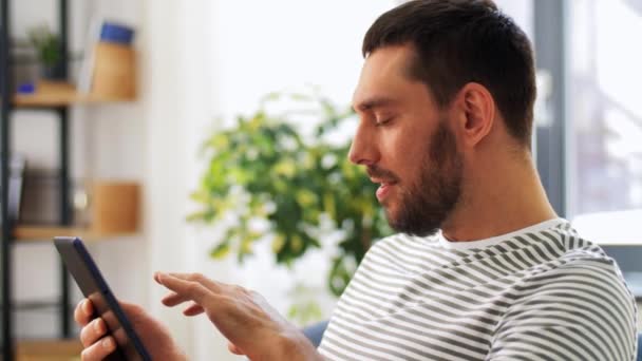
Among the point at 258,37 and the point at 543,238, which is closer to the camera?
the point at 543,238

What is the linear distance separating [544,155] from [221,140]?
880 mm

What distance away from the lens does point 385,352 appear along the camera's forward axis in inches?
45.6

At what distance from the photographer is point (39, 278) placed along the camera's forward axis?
11.0 feet

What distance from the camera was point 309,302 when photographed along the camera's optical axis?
8.35 ft

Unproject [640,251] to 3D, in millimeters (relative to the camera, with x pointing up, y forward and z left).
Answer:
(-173, 2049, -774)

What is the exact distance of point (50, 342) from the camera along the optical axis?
299cm

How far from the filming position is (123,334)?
1141 mm

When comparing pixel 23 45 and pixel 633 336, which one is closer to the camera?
pixel 633 336

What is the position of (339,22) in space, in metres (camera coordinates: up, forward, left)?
(0.51, 2.72, -0.06)

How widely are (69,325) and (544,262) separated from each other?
2.54m

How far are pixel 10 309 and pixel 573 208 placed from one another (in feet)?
6.43

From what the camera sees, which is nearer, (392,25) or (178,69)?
(392,25)

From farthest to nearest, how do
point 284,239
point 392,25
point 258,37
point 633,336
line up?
point 258,37, point 284,239, point 392,25, point 633,336

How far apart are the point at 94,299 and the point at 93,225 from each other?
188 cm

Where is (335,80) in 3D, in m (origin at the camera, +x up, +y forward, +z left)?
(0.32, 2.72, -0.05)

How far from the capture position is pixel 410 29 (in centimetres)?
123

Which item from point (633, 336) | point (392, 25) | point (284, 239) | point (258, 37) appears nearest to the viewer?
point (633, 336)

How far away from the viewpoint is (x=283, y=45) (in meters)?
2.80

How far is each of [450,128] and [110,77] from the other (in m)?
2.06

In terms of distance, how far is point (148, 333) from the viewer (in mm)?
1300

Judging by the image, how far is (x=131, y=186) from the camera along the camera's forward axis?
3.08 m

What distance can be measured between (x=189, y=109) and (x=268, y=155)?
2.49ft
